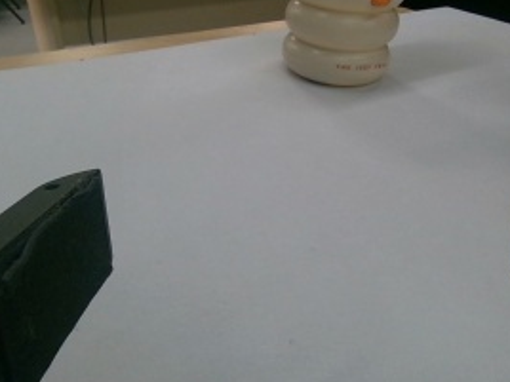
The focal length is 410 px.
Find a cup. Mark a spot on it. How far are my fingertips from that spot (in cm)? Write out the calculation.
Where the fingertips would meet: pixel (305, 184), depth ≈ 11.2 cm
Cup: pixel (345, 21), depth ≈ 34.4 cm
Forward = object depth − fingertip depth = 34.4 − 11.2 = 23.2 cm
Right of the fingertips ≈ 5.4 cm
Down from the fingertips ≈ -13.2 cm
Straight-line distance = √(forward² + right² + down²) = √(23.2² + 5.4² + (-13.2)²) = 27.2 cm
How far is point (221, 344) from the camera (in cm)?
16.2
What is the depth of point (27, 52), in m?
2.289
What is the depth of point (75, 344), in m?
0.159
